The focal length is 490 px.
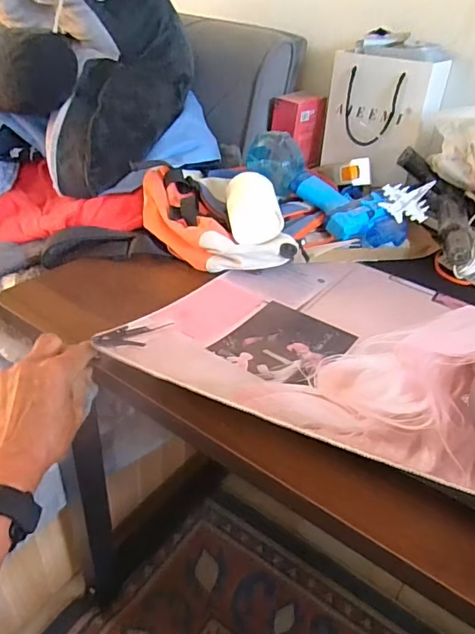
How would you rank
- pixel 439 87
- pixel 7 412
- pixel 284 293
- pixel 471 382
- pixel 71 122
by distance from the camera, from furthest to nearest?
pixel 439 87 → pixel 71 122 → pixel 284 293 → pixel 471 382 → pixel 7 412

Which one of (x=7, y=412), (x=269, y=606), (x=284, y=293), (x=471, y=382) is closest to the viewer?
(x=7, y=412)

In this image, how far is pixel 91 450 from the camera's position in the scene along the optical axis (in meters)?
0.73

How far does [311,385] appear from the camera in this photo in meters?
0.48

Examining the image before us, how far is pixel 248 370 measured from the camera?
1.593 ft

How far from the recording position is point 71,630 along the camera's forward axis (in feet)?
3.15

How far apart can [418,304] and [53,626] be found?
94.3 centimetres

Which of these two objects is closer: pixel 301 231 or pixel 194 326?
pixel 194 326

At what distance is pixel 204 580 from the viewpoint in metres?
1.06

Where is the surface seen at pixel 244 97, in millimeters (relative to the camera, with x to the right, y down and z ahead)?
(13, -390, 879)

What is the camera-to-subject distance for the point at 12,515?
13.33 inches

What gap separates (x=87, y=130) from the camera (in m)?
0.75

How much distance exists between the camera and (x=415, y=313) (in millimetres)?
611

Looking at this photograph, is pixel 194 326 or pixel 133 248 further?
pixel 133 248

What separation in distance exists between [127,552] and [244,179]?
0.86 metres

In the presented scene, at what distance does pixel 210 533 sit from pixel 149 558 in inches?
5.93

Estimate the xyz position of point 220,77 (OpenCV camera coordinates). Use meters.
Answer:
(-0.029, -0.430, 0.889)

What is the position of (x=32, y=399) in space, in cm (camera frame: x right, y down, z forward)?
(-16.9, 6.8, 40.5)

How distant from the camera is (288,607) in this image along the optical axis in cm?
102.9

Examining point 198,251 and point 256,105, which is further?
point 256,105

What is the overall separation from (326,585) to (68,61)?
3.773 ft

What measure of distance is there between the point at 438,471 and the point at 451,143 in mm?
563

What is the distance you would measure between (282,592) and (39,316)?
845mm
